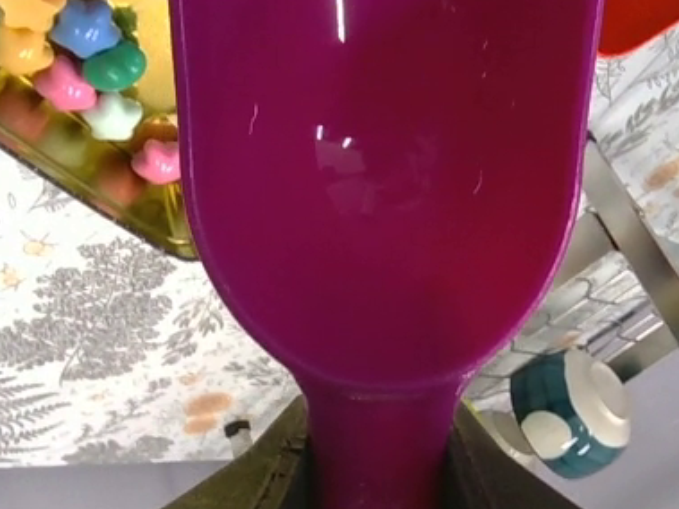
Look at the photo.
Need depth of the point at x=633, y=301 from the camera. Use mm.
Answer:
665 millimetres.
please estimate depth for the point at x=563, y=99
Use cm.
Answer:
9.8 centimetres.
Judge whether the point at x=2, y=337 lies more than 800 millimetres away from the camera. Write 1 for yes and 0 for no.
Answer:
0
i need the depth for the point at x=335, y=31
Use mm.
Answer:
96 millimetres.
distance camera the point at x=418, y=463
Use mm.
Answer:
108 millimetres.
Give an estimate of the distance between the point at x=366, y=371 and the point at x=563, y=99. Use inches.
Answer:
1.9 inches.
